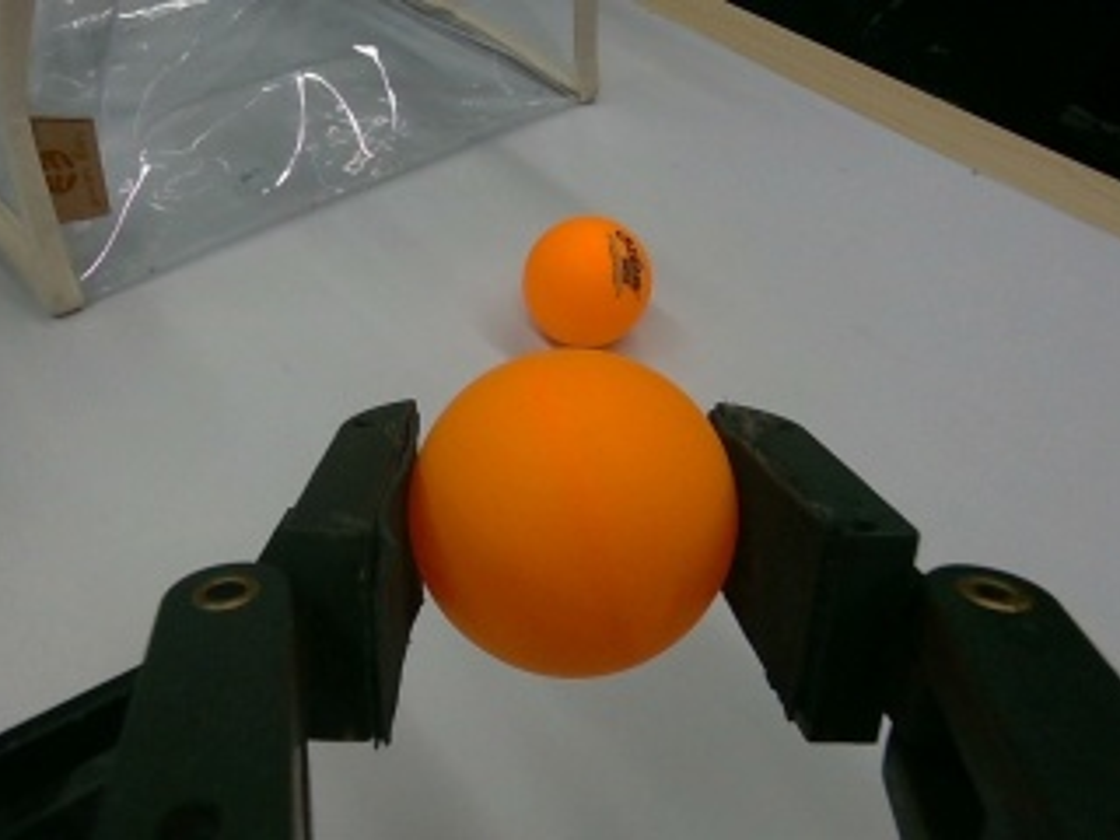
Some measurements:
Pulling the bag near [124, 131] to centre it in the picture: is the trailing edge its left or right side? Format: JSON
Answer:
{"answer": "left"}
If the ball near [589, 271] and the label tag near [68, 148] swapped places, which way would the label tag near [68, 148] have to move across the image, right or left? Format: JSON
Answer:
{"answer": "right"}
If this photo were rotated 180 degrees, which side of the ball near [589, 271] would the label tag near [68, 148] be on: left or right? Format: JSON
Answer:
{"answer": "right"}
